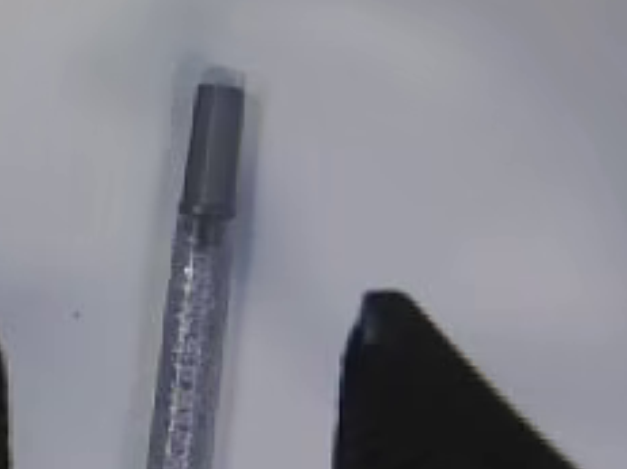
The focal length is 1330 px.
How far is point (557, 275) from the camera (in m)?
0.314
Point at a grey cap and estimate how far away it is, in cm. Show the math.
Pixel: (215, 139)
Edges: (206, 216), (223, 84)
Size in the image = √((223 − 206)² + (216 − 84)²) = 133 px
Actual size ≈ 3.2 cm
Distance from the camera = focal length × actual size / size in the image = 1330 × 3.2 / 133 = 32.0 cm
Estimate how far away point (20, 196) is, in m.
0.346
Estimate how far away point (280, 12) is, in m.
0.337
